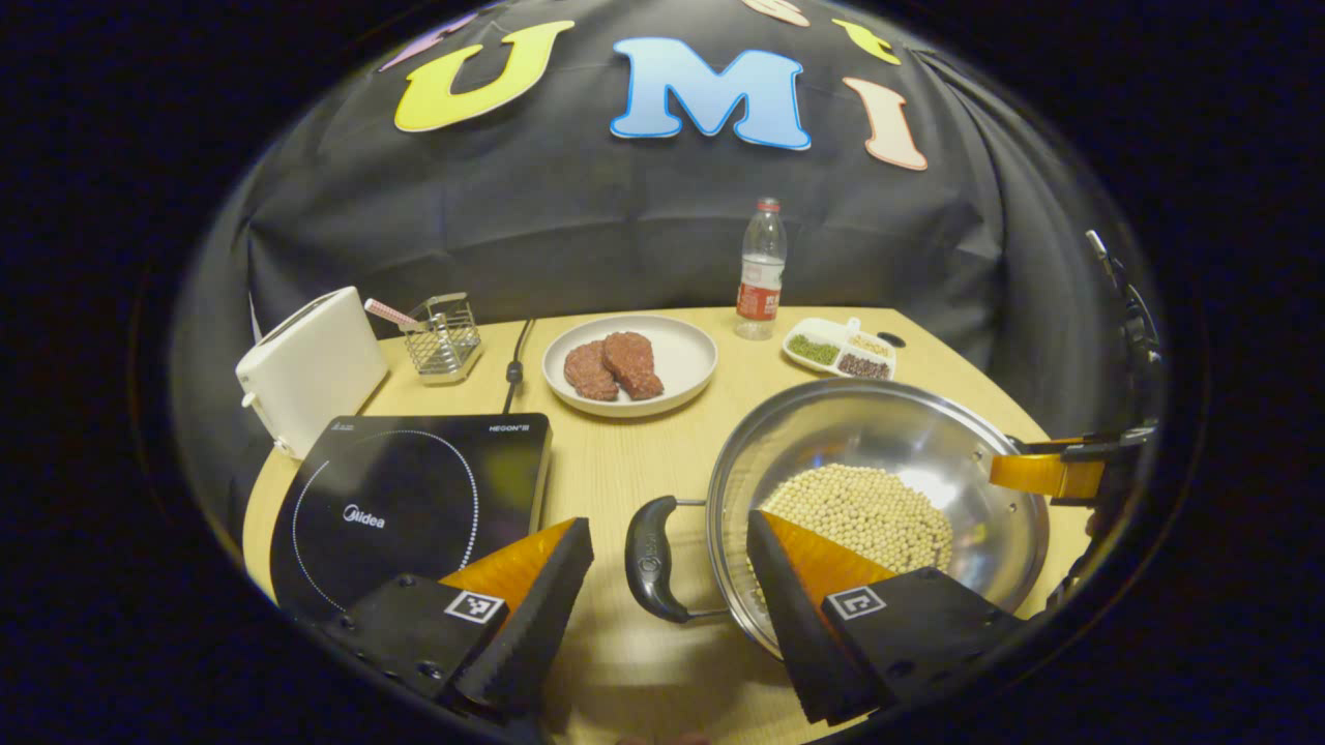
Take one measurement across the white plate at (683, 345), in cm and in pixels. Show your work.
True size ~ 21.8 cm
Edge pixels: (542, 366), (714, 366)
Size in pixels = 714 - 542 = 172 px
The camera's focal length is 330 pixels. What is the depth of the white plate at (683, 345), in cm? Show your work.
Depth = focal length * true size / size in pixels = 330 * 21.8 / 172 = 41.8 cm
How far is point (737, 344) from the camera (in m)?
0.49
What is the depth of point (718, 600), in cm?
17.6
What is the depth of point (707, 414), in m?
0.36
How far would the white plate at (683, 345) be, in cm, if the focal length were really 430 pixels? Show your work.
Depth = focal length * true size / size in pixels = 430 * 21.8 / 172 = 54.5 cm
